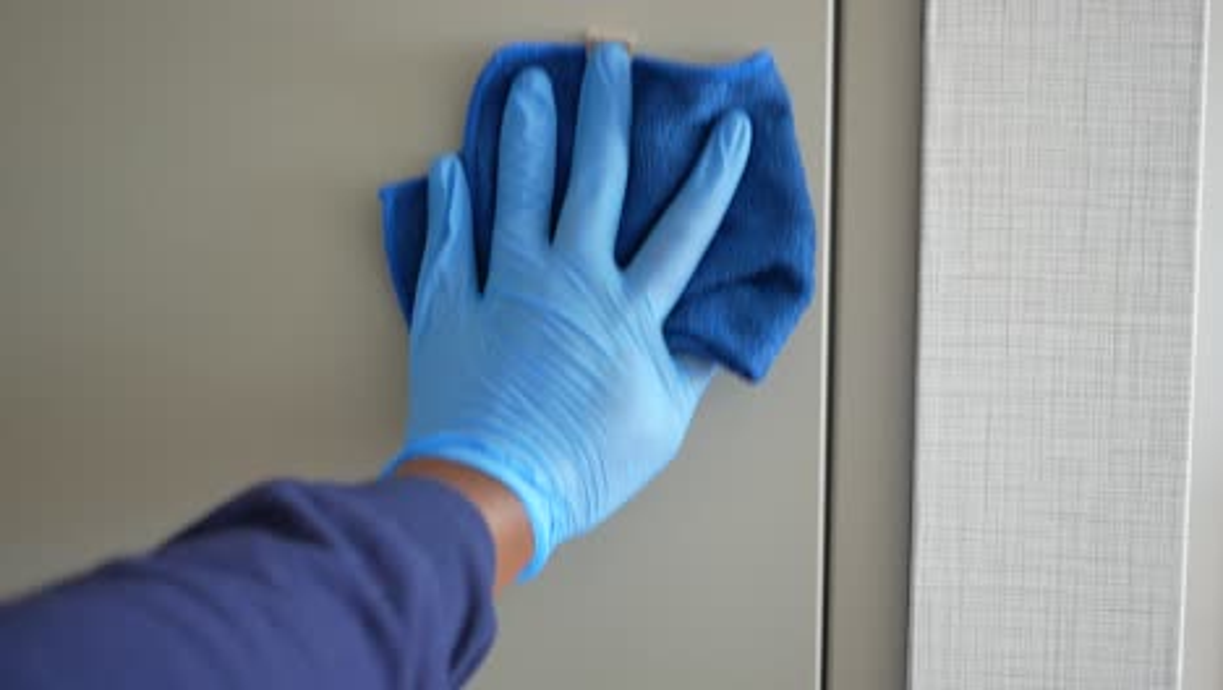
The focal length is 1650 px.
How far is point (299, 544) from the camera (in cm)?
49.9
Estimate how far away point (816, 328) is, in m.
0.649
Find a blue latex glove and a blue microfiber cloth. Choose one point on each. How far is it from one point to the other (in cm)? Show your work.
Blue latex glove: pixel (560, 312), depth: about 65.8 cm
Blue microfiber cloth: pixel (659, 165), depth: about 65.8 cm
Offset in the image plane: about 7.0 cm
Depth offset = 65.8 - 65.8 = 0.0 cm
Straight-line distance = sqrt(offset in the image plane^2 + depth offset^2) = sqrt(7.0^2 + 0.0^2) = 7.0 cm
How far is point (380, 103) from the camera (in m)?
0.660
